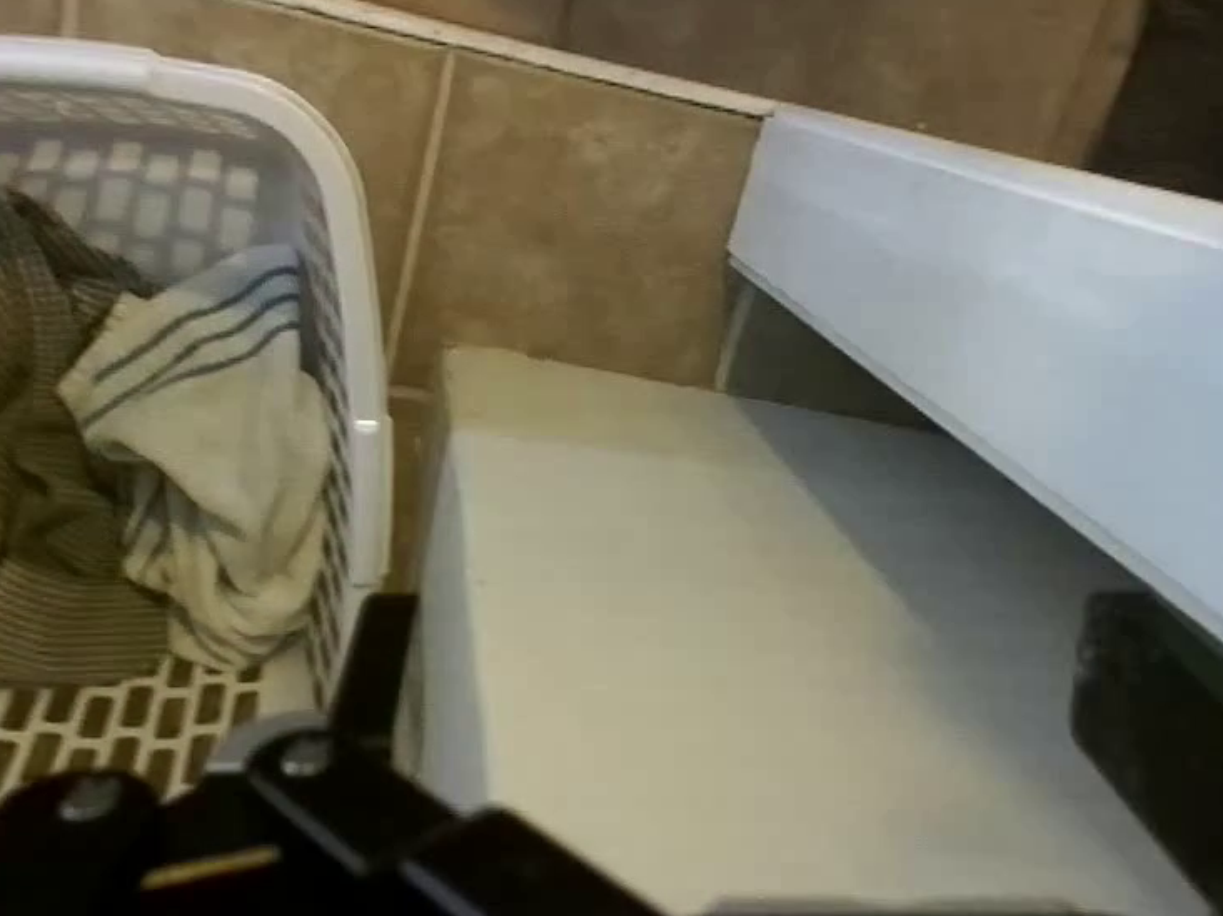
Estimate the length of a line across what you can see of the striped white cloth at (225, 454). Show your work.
Actual span ≈ 30.1 cm
Edge pixels: (166, 289), (289, 634)
Apparent span = √((289 − 166)² + (634 − 289)²) = 366 px
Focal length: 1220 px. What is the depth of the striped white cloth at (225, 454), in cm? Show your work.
Depth = focal length × actual span / apparent span = 1220 × 30.1 / 366 = 100.3 cm
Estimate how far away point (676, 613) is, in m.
0.648
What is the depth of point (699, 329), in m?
1.133
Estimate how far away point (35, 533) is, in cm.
101.3
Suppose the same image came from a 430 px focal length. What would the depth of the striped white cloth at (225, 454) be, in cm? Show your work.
Depth = focal length × actual span / apparent span = 430 × 30.1 / 366 = 35.4 cm
